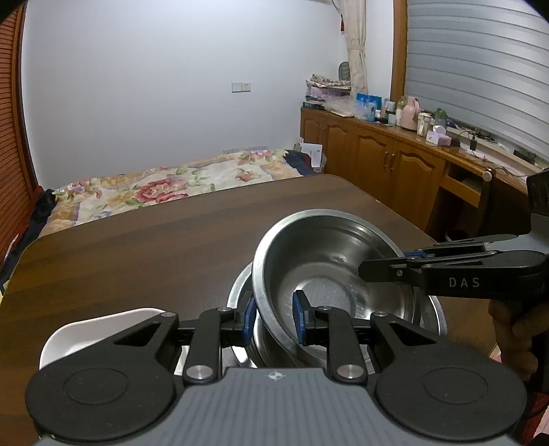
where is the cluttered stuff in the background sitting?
it's on top of the wooden cabinet along the right side.
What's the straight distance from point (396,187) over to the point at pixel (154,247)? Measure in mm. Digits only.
1384
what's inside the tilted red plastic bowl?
the tilted bowl is shiny metal, not red plastic, and it looks empty
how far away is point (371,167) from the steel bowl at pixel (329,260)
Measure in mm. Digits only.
1484
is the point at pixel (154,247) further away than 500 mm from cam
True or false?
False.
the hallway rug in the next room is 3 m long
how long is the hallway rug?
the hallway rug is 3 m long.
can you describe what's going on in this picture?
a black gripper is over a brown table with shiny metal dishware and a white dish on it, and one metal bowl is tilted up near its jaws. behind the table there's a flowery cloth, a pale wall and a wooden cabinet with clutter on top. part of a hand shows at the right edge.
